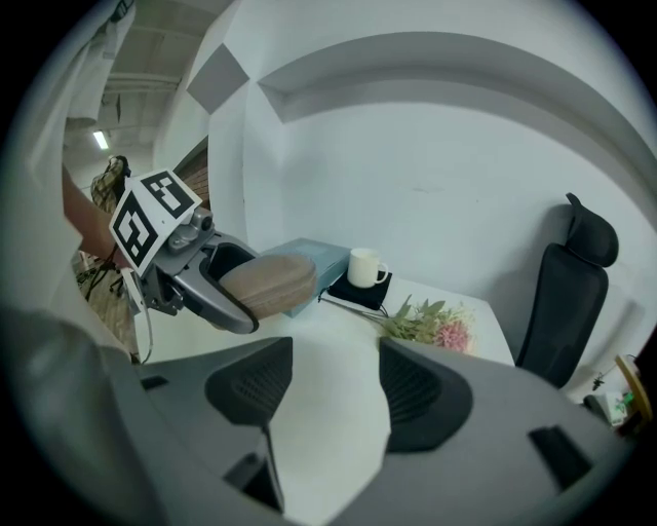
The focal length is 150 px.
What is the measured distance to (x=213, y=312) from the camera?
12.5cm

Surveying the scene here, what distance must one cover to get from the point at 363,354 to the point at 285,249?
1.301 ft

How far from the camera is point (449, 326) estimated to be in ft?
0.60

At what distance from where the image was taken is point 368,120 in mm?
399

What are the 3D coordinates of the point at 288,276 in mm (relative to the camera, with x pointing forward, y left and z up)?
(158, 45, -15)

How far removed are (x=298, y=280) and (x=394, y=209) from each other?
0.44 metres

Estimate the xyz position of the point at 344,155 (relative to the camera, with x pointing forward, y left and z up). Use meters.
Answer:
(0.482, -0.043, 0.375)

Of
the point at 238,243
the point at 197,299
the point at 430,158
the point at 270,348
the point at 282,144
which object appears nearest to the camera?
the point at 270,348

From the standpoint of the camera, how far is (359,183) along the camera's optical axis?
19.47 inches

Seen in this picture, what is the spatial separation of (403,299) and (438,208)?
0.975 feet

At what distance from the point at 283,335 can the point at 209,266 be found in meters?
0.18

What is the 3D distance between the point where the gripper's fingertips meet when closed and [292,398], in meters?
0.16

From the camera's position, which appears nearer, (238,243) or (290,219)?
(238,243)

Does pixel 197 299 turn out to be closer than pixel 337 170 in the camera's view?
Yes

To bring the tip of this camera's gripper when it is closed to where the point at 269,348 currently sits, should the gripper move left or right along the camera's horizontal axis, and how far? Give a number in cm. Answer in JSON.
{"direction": "left", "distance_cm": 2.7}

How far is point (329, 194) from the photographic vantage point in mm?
562

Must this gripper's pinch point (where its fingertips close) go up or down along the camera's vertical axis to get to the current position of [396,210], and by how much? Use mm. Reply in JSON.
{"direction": "up", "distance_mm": 224}

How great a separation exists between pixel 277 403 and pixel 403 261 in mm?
529

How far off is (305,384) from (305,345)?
0.07 m

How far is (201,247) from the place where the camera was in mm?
158

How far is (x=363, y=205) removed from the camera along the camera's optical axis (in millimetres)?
515

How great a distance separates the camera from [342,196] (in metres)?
0.54

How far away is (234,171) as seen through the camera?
508 millimetres

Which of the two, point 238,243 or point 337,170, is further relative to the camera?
point 337,170

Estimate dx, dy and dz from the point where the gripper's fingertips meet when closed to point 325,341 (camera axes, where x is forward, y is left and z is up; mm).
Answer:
(165, 5, -95)

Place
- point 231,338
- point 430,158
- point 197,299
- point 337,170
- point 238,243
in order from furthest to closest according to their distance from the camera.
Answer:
point 337,170, point 430,158, point 231,338, point 238,243, point 197,299

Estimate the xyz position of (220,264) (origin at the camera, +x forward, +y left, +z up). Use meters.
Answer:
(0.203, 0.167, -0.003)
